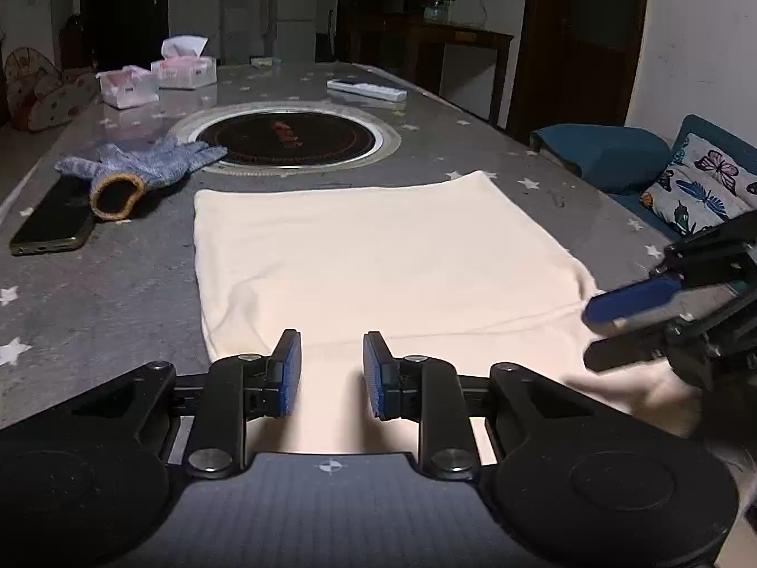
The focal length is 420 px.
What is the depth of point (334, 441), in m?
0.165
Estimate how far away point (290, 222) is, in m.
0.326
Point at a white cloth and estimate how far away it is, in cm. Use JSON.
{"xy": [446, 268], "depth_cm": 28.7}
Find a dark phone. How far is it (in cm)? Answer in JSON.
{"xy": [60, 225], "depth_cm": 29.9}
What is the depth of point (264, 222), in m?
0.321
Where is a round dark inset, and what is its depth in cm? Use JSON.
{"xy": [266, 137], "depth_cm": 53.8}
